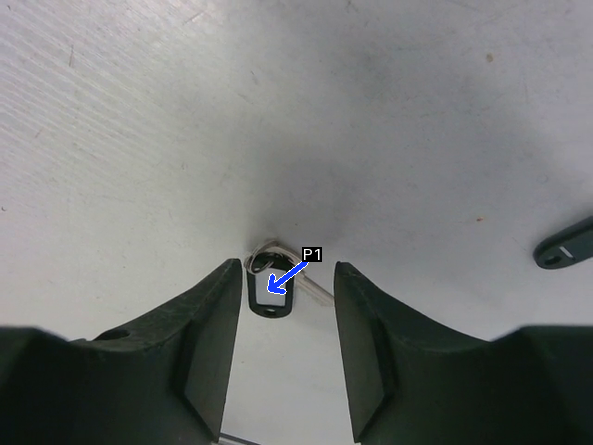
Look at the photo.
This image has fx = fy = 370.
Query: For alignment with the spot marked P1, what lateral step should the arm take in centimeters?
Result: left by 0.8
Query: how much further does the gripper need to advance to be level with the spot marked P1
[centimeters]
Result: 0.7
